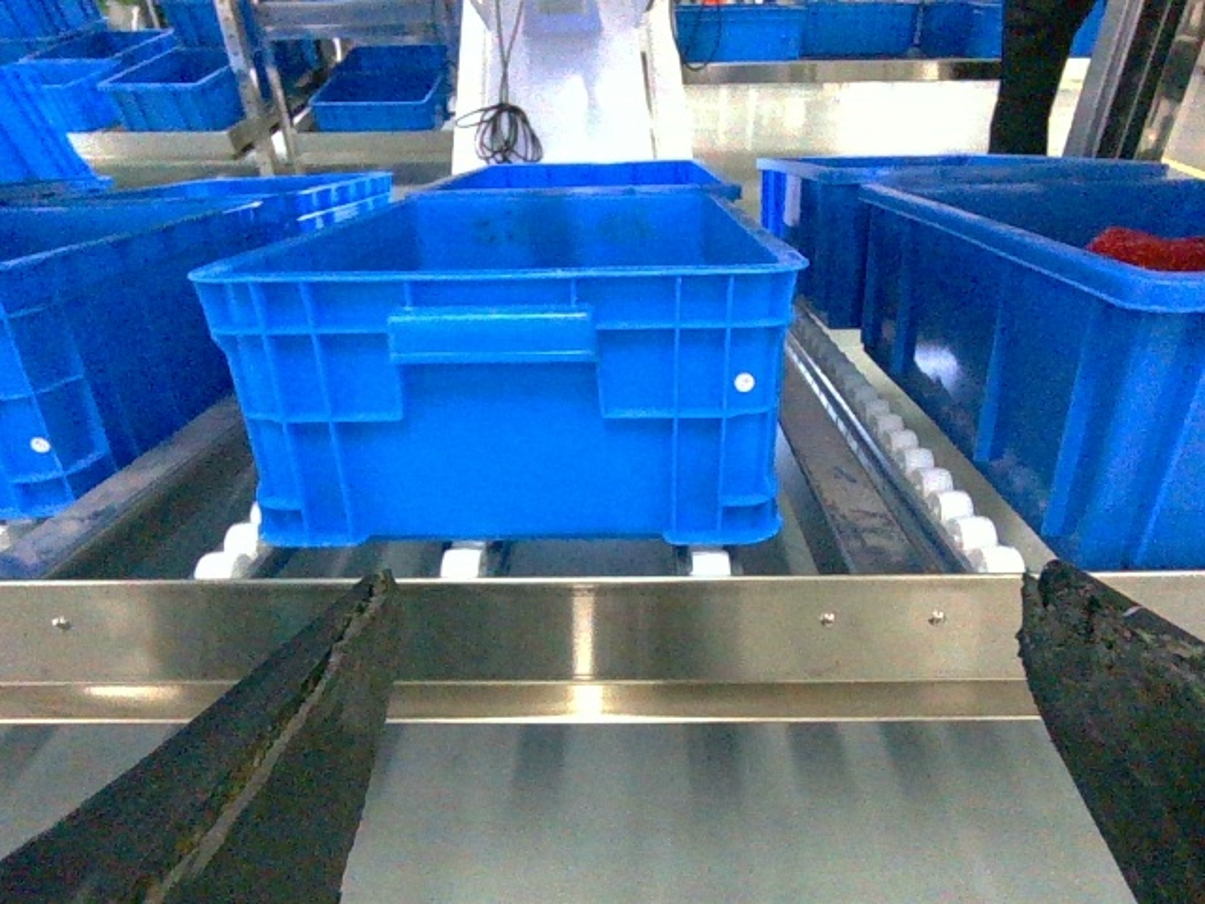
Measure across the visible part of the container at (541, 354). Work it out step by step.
Real size ≈ 29.6 cm
Opposite edges: (227, 356), (784, 353)
Apparent size = √((784 − 227)² + (356 − 353)²) = 557 px
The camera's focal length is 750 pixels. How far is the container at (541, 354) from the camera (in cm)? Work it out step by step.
Depth = focal length × real size ÷ apparent size = 750 × 29.6 ÷ 557 = 39.9 cm
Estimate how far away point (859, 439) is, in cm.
64.1
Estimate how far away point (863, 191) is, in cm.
76.0
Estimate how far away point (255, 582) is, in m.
0.381
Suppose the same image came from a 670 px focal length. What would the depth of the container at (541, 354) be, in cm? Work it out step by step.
Depth = focal length × real size ÷ apparent size = 670 × 29.6 ÷ 557 = 35.6 cm
